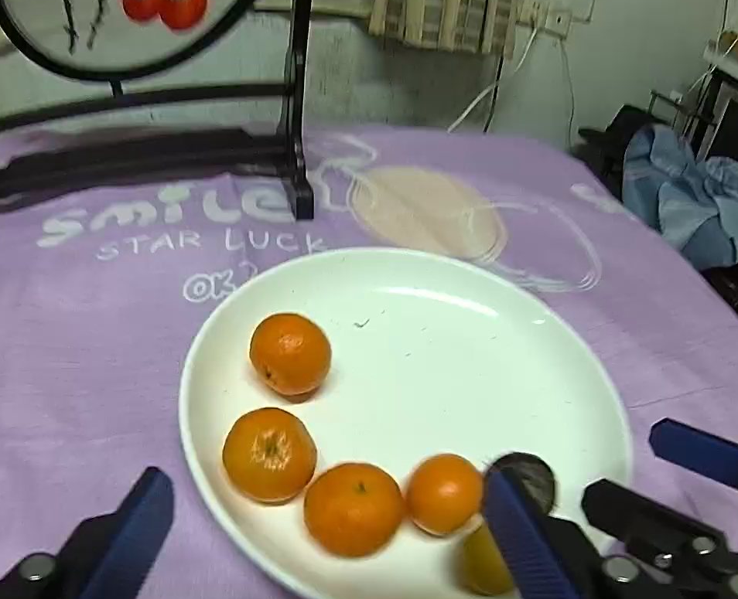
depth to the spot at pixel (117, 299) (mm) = 305
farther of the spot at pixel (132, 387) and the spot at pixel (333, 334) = spot at pixel (333, 334)
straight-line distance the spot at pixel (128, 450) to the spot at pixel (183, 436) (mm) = 51
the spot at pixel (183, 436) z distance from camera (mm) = 198
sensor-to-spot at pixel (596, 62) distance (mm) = 1166
